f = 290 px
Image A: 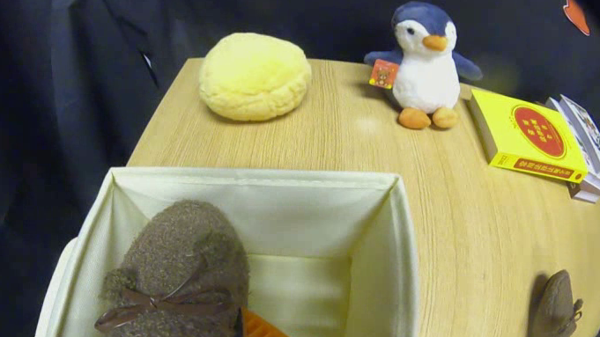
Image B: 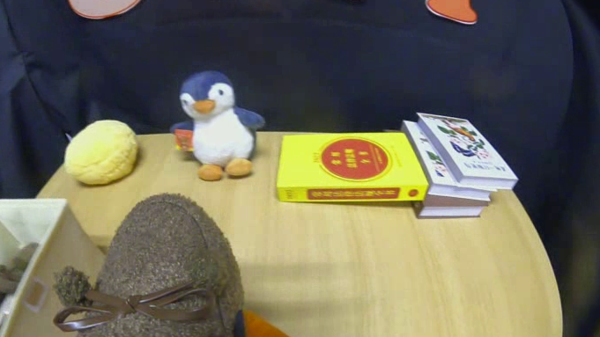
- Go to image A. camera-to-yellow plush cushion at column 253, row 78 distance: 36 centimeters.
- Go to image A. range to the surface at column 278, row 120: 44 centimeters.
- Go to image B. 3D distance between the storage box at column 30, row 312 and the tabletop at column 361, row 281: 43 centimeters.
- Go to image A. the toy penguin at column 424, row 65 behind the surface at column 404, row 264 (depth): 24 centimeters.
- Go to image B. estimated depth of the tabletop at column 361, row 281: 39 centimeters.
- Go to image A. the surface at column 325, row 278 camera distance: 27 centimeters.
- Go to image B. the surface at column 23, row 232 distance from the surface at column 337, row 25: 75 centimeters.
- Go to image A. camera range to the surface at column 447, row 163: 41 centimeters.
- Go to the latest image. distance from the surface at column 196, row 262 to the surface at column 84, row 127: 102 centimeters.
